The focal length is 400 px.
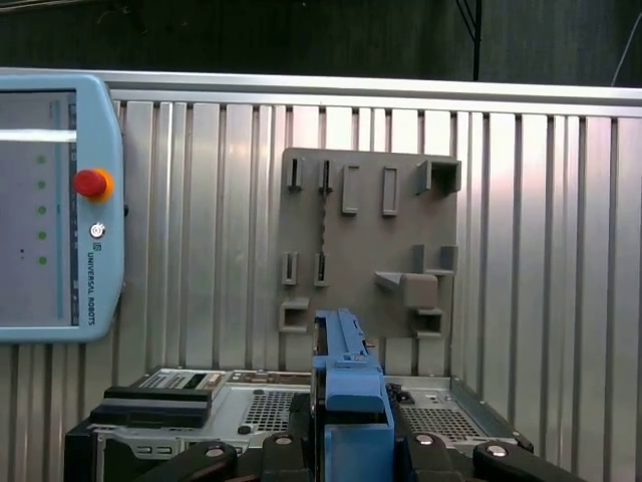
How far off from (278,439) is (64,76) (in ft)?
1.555

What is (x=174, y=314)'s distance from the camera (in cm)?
46.7

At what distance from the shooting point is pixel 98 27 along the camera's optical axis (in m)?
1.283

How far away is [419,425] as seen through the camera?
0.349m

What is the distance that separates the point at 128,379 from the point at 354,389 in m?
0.429

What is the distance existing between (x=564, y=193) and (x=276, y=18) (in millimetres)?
1146

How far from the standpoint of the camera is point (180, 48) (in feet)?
4.217

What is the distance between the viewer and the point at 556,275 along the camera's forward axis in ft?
1.568

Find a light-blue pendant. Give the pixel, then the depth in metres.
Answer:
[50, 200], 0.431 metres

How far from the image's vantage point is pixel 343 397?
0.404 feet

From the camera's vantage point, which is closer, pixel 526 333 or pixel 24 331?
pixel 24 331

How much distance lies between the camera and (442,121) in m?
0.476

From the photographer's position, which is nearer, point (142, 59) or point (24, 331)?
point (24, 331)

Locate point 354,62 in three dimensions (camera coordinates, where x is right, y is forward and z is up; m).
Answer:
(0.114, 1.292, 0.599)

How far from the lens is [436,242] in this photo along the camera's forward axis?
18.34 inches

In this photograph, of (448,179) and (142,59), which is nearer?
(448,179)

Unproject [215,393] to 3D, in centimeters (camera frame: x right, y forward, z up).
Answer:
(-10.1, 38.4, -14.2)

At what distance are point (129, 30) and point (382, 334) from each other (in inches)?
52.85
